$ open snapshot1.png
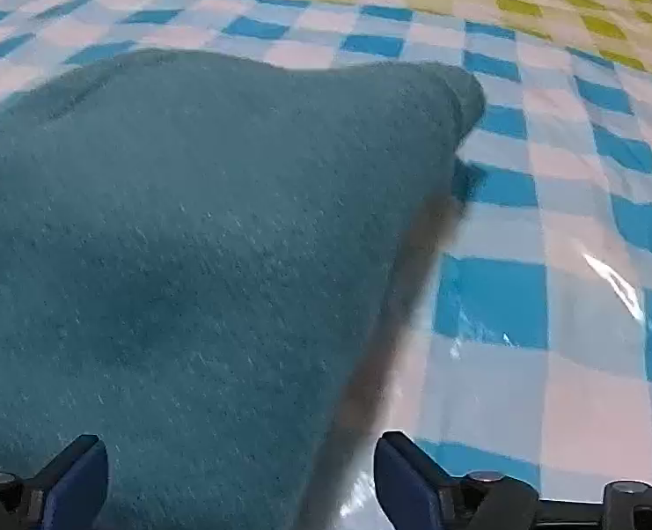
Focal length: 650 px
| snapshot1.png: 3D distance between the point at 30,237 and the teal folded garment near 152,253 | 55 millimetres |
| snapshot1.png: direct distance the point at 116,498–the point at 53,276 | 89 millimetres |
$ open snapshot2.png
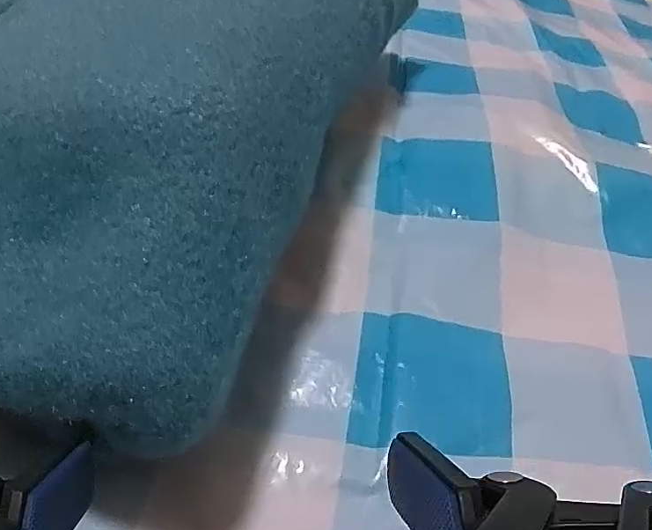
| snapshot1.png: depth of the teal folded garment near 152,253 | 216 millimetres |
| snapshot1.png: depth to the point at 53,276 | 220 millimetres |
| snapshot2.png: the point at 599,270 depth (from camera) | 274 millimetres |
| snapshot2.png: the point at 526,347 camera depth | 241 millimetres |
